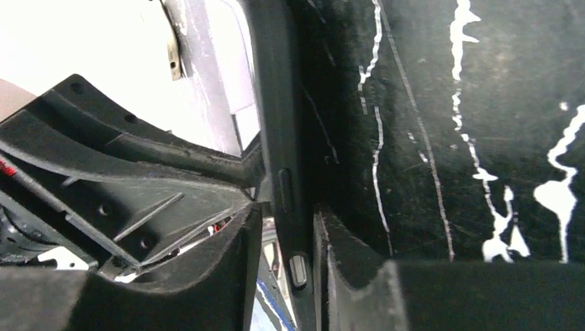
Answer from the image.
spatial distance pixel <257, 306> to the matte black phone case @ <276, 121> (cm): 41
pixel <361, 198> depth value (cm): 13
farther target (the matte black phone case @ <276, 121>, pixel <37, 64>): pixel <37, 64>
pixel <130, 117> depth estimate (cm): 21
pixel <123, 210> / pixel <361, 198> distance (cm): 14
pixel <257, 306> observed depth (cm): 48
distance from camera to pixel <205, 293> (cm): 7
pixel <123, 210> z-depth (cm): 20
